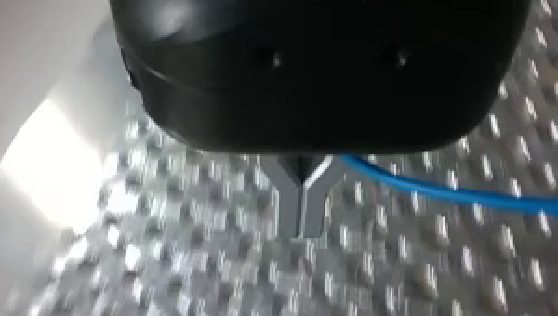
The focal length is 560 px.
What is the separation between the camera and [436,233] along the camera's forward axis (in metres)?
0.190

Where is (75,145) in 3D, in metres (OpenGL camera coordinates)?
(-0.091, 0.005, -0.251)

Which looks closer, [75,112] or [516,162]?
[516,162]

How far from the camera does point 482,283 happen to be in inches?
6.95

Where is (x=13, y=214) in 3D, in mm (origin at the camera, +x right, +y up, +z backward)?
(-111, -24, -233)

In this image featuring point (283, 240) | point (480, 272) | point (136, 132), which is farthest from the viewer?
point (136, 132)

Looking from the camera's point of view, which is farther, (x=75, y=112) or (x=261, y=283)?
(x=75, y=112)

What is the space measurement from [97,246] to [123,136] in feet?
0.181

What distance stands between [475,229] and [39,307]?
0.156 metres

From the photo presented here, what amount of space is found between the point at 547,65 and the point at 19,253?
21.9cm

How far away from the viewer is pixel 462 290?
0.579 feet

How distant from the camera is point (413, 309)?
176mm

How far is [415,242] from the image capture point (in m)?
0.190

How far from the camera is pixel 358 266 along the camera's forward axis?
0.188 m

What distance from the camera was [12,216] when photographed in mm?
232

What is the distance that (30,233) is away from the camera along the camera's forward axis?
225 millimetres

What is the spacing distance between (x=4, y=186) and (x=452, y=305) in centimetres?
19.0

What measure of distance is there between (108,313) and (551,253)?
14.8cm

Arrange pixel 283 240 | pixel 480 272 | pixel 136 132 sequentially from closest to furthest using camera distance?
1. pixel 480 272
2. pixel 283 240
3. pixel 136 132

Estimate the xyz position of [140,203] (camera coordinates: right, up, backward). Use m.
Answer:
(-0.055, -0.018, -0.223)

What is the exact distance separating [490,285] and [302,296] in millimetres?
58

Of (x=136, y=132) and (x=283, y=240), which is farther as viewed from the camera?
(x=136, y=132)

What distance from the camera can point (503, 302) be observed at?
0.172 meters
